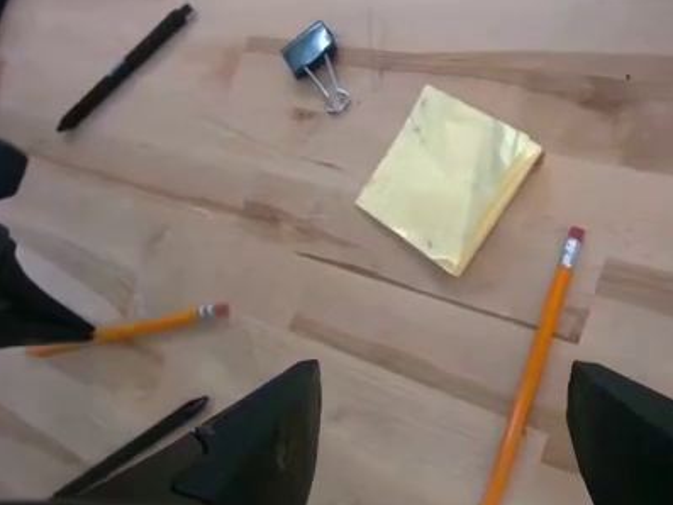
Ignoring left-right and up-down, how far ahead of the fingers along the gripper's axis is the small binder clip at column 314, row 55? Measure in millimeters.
about 267 mm
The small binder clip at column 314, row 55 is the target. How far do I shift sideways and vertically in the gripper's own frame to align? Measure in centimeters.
6.4 cm to the left, 7.4 cm up
